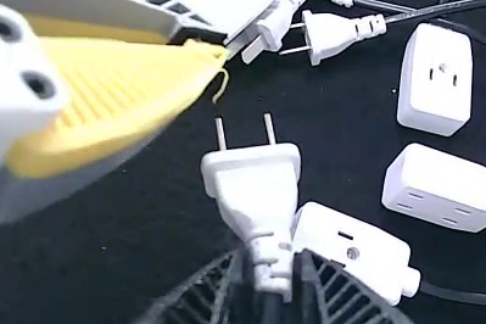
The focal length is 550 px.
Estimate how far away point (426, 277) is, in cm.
23.9
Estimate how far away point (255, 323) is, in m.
0.11
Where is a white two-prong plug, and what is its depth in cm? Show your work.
Position in the image: (252, 180)
Endpoints: (216, 201), (295, 207)
Size in pixels = sqrt((295 - 216)^2 + (207 - 201)^2) = 79 px
Actual size ≈ 1.8 cm
Distance from the camera = focal length * actual size / size in pixels = 550 * 1.8 / 79 = 12.5 cm
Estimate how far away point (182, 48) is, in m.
0.12
